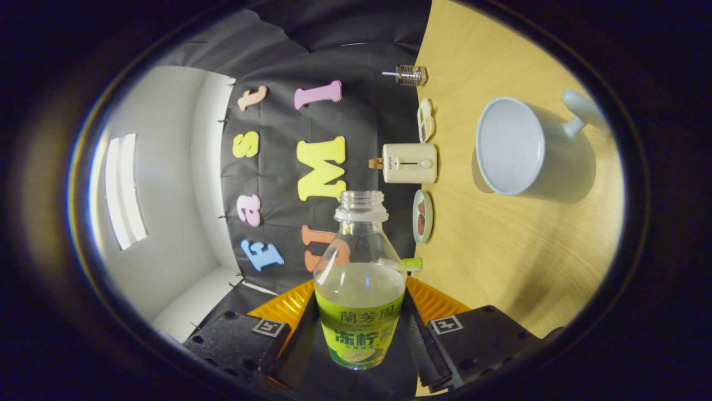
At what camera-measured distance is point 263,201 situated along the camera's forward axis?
932 millimetres

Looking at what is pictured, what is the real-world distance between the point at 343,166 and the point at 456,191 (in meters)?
0.566

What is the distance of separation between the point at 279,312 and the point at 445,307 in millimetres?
100

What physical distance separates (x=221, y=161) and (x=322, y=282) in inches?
52.84

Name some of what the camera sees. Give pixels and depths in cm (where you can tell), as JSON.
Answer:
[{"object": "wooden table", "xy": [501, 267], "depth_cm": 17.3}, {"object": "cream toaster", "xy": [409, 162], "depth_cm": 45.6}, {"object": "glass jar", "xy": [410, 75]}, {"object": "pale mug", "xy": [519, 146]}, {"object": "clear uncapped bottle", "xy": [360, 278]}]

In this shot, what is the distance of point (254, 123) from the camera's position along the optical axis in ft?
2.721

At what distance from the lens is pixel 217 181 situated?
3.444 ft

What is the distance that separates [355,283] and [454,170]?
357 millimetres

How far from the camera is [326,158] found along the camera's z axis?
81.1cm

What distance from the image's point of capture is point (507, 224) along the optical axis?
7.14 inches

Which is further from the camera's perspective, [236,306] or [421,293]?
[236,306]

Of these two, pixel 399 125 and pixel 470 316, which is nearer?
pixel 470 316

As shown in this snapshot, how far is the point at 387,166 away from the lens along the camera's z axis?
18.74 inches

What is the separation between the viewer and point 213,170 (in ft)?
3.394

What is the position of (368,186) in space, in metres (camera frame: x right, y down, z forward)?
(0.033, -0.092, 0.801)

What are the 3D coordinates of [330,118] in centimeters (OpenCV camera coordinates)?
(-14.6, -46.8, 76.0)

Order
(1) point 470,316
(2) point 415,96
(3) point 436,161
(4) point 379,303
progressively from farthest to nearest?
1. (2) point 415,96
2. (3) point 436,161
3. (4) point 379,303
4. (1) point 470,316

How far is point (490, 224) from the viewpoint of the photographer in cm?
22.3
